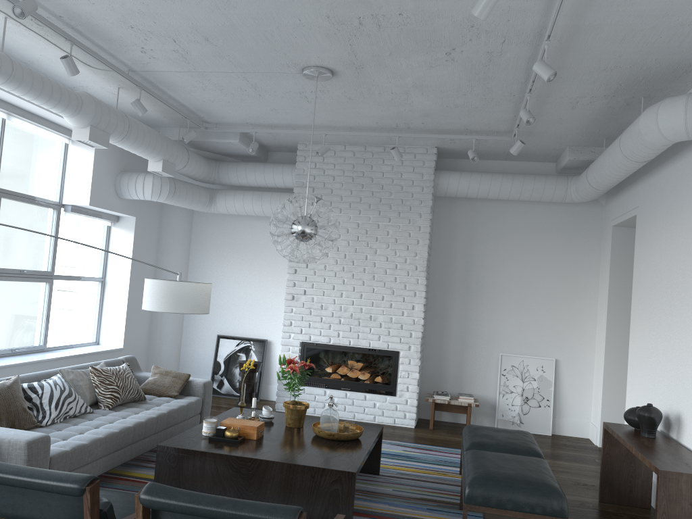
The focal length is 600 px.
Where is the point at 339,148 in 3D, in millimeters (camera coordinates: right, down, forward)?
(-76, -1321, 7120)

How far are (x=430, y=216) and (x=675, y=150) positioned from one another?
8.83ft

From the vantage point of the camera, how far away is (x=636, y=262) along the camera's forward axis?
5626 millimetres

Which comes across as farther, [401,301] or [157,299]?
[401,301]

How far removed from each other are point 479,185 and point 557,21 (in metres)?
3.50

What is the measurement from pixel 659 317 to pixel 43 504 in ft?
14.9

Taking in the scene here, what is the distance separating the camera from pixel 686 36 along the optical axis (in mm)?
3703

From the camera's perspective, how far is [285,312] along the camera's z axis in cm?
712

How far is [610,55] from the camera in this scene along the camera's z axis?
406 centimetres

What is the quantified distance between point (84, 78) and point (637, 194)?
5.30 metres

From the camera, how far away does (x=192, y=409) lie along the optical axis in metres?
5.31

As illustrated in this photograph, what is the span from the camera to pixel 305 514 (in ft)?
7.19

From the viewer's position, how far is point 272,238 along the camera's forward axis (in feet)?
15.5

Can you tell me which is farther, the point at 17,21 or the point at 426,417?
the point at 426,417

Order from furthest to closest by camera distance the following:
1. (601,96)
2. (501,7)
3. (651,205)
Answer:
1. (651,205)
2. (601,96)
3. (501,7)

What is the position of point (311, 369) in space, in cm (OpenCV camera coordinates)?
(-40, 129, 703)

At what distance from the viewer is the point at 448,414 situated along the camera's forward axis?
7264 mm

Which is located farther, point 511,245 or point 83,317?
point 83,317

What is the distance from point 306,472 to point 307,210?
80.7 inches

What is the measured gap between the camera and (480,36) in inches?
155

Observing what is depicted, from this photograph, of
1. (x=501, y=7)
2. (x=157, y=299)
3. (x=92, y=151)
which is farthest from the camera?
(x=92, y=151)

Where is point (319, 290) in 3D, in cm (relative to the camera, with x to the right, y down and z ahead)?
(-32, 36, 707)

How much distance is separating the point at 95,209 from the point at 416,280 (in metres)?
3.70
